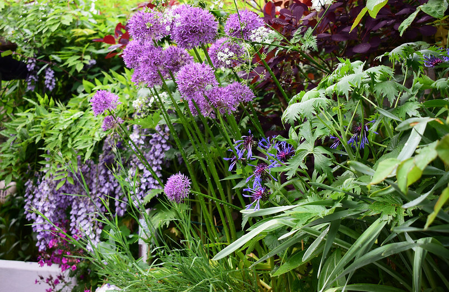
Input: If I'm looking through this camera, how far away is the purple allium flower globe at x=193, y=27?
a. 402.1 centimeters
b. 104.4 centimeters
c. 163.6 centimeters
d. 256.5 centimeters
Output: b
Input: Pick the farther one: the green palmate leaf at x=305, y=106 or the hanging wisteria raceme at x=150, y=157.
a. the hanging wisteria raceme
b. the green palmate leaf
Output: a
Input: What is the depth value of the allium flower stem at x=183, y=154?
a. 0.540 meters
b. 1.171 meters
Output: b
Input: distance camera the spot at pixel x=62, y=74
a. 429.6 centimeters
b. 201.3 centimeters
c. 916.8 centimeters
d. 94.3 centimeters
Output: b
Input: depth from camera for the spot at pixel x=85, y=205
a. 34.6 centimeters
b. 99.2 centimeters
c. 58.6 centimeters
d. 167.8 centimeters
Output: d
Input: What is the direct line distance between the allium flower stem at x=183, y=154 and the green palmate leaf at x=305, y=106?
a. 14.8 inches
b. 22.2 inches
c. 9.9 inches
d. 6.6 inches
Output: a
